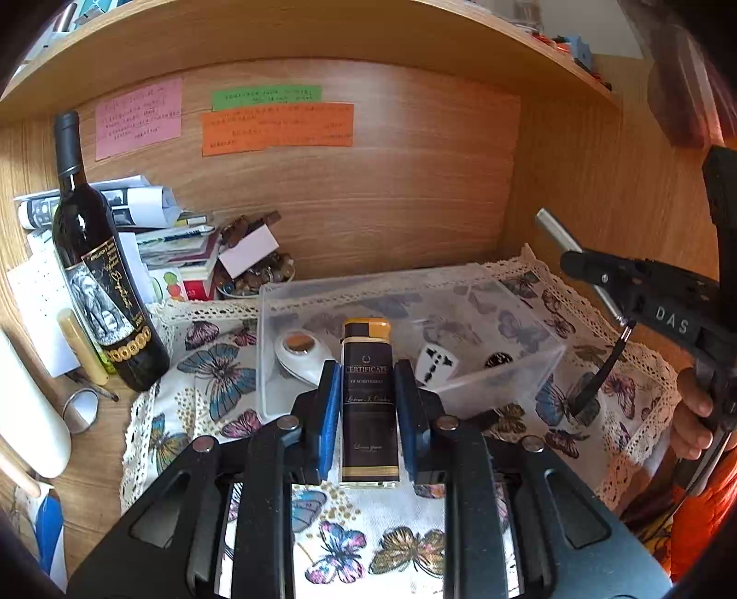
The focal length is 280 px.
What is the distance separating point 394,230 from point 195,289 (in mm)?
310

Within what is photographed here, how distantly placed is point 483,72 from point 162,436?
23.02 inches

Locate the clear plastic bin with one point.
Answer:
(460, 295)

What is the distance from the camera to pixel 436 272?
42.5 centimetres

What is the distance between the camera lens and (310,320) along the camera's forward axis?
34.0 cm

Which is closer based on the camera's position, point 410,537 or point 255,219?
point 410,537

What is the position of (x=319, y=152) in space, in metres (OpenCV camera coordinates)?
(-0.066, -0.197, 0.346)

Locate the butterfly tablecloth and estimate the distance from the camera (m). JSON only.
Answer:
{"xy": [217, 387], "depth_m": 0.234}

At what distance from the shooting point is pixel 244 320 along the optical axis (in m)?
0.31

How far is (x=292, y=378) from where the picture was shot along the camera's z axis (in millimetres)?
260

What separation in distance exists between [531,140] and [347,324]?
0.49m

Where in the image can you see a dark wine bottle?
(96,276)

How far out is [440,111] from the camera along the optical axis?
0.36 meters

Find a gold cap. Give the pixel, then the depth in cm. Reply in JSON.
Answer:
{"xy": [373, 328], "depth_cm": 13.1}

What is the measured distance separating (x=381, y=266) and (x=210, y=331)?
0.29m

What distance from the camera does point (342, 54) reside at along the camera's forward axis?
0.827 ft

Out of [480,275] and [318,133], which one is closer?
[318,133]

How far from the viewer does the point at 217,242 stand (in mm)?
302

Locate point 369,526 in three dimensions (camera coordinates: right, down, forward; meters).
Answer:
(0.001, 0.159, 0.149)

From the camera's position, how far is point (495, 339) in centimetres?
32.3

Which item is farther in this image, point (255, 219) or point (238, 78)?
point (255, 219)
